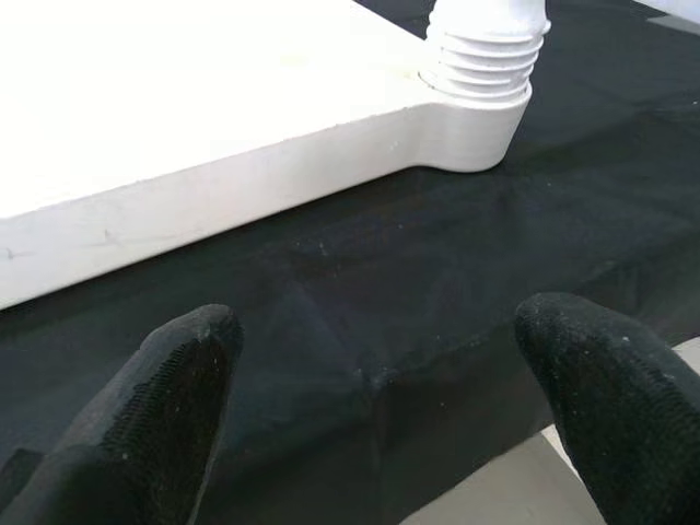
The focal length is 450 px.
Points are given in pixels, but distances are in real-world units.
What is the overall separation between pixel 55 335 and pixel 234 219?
3.11 inches

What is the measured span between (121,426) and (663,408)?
7.6 cm

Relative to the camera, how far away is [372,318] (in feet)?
0.569

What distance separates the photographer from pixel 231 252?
186 mm

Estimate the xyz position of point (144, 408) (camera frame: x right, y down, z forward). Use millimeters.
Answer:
(-30, 21, 65)

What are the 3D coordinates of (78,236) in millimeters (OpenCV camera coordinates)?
(-101, -10, 164)

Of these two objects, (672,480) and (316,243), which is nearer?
(672,480)

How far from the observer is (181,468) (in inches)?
2.78

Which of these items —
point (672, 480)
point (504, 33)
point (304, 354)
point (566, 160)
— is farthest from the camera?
point (566, 160)

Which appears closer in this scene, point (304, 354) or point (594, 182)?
point (304, 354)

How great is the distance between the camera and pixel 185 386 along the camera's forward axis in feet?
0.243

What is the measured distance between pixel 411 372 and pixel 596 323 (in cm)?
9.0

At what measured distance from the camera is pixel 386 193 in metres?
0.223

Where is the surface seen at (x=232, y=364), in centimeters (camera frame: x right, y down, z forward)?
(-2.5, 2.1, 9.2)

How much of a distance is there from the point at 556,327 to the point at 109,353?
0.139 meters

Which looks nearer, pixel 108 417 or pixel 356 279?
pixel 108 417

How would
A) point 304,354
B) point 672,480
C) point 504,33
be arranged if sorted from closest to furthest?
point 672,480, point 304,354, point 504,33

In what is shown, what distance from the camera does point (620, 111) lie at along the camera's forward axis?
308 millimetres

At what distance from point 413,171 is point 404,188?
0.66 inches

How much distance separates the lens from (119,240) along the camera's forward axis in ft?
0.562

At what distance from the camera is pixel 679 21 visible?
0.448 meters

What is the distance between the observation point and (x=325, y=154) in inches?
8.08

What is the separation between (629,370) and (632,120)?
11.69 inches
